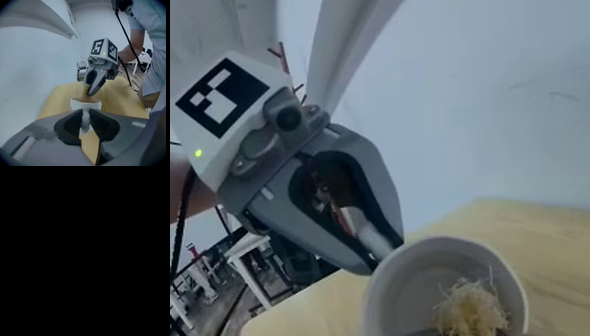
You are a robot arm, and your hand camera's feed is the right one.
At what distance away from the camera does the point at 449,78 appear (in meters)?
0.532

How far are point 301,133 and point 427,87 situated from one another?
1.669 feet

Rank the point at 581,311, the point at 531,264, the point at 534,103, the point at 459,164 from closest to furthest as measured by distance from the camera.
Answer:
the point at 581,311 → the point at 531,264 → the point at 534,103 → the point at 459,164

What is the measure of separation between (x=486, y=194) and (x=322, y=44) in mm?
972

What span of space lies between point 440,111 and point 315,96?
4.286 ft

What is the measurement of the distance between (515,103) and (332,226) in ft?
1.290

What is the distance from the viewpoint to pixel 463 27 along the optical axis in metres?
0.438

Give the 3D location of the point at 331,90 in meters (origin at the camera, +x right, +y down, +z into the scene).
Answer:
(-0.331, -0.503, 1.564)

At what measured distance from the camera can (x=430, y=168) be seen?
29.99 inches

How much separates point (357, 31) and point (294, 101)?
2.942 ft

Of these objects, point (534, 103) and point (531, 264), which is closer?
point (531, 264)

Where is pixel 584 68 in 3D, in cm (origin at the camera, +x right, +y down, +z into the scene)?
(28.0, -17.3, 23.4)

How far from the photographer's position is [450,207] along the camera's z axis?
0.723m

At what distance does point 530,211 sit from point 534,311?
25.9 cm

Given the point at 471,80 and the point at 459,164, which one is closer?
the point at 471,80

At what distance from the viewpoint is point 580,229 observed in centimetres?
23.4

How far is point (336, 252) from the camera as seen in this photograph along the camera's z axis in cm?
15.4

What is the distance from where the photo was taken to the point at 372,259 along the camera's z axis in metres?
0.152

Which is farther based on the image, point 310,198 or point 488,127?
point 488,127

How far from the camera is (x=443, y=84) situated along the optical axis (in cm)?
56.0

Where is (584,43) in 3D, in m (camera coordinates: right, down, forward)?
(0.268, -0.208, 0.223)

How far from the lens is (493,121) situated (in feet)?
1.446

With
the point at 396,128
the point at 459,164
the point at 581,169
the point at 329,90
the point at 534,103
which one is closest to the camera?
the point at 581,169
